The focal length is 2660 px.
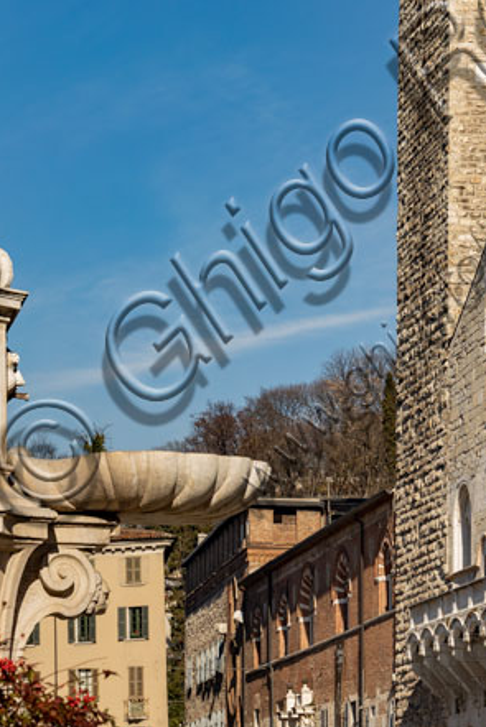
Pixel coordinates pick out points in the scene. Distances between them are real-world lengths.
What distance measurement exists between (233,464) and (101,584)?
3.24ft

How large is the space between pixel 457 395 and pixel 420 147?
24.0 ft

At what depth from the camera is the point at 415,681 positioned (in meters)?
62.8

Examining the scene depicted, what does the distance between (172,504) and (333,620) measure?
63.4m

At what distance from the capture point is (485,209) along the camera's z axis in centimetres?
6183

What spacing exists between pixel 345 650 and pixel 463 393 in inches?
673

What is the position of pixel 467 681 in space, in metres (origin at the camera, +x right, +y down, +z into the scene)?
(4.81, 6.83, 57.49)

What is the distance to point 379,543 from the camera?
71.9 metres

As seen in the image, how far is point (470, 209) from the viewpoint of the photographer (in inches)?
2431

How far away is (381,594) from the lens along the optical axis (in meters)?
71.4

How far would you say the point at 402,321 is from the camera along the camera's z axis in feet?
218

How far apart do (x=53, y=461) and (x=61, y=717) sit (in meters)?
5.78

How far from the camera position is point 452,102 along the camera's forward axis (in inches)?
2457

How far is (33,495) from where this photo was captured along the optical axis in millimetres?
14710

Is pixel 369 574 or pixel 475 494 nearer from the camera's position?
pixel 475 494

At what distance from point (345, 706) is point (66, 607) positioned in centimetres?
6093

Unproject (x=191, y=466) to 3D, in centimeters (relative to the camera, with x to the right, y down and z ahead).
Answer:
(-28, 57, 1478)

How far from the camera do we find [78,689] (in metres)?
9.77

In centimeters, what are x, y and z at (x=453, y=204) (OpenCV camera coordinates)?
(491, -369, 6168)
